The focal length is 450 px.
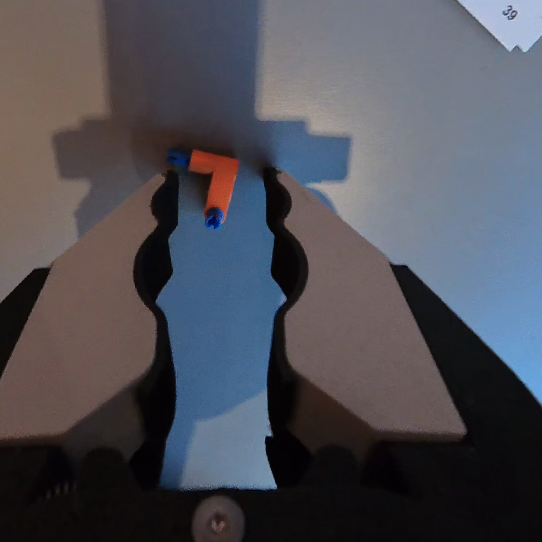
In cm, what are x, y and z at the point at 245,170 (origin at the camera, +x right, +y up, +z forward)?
(-1.0, 3.6, 15.2)

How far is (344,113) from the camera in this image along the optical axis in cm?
14.5

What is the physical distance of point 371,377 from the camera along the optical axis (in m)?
0.08

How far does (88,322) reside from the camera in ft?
0.26

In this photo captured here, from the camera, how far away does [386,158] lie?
15.3cm

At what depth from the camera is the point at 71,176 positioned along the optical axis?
148 millimetres

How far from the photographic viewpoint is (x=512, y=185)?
16.0cm

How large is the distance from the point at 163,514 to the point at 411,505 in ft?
0.09

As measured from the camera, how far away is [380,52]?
0.14 m

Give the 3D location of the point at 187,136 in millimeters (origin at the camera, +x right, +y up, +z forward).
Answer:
(-29, 47, 145)

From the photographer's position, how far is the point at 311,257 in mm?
98

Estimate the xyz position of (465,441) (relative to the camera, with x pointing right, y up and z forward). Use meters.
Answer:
(0.026, -0.023, 0.069)

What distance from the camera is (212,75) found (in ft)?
0.45
